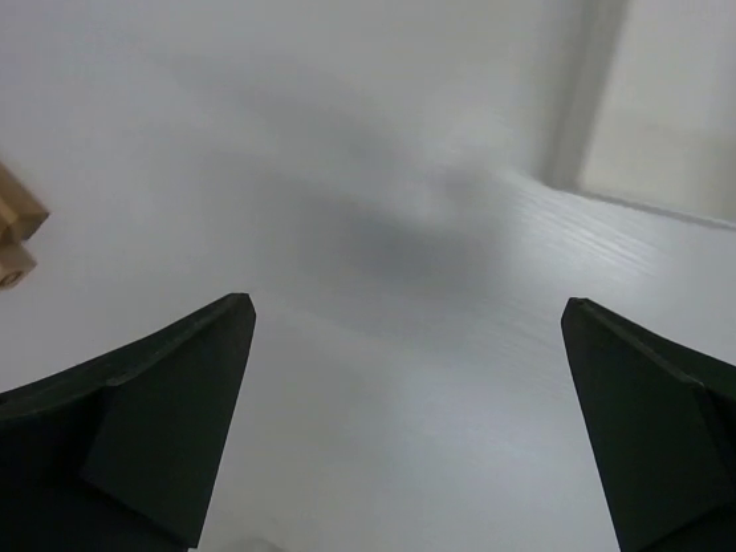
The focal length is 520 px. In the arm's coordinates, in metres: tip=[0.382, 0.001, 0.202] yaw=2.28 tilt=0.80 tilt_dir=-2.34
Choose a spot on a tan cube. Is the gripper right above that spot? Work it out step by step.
Tan cube: at (7, 263)
Where the gripper would land: (435, 251)
Gap right in the picture ≈ -0.308 m
Gap up in the picture ≈ -0.007 m
Picture right, in the arm's axes = (cos(yaw), sin(yaw)) = (cos(2.28), sin(2.28)) = (-0.651, 0.759)
Picture up, in the arm's axes = (-sin(yaw), cos(yaw)) = (-0.759, -0.651)
Move = gap right × picture right + gap up × picture up = -0.308 × (-0.651, 0.759) + (-0.007) × (-0.759, -0.651) = (0.206, -0.229) m
Goal = tip + move = (0.382, 0.001) + (0.206, -0.229) = (0.588, -0.228) m
Distance to move = √(0.206² + (-0.229)²) = 0.308 m
Lined up (within 0.02 m)? 0.308 ≥ 0.02, so no
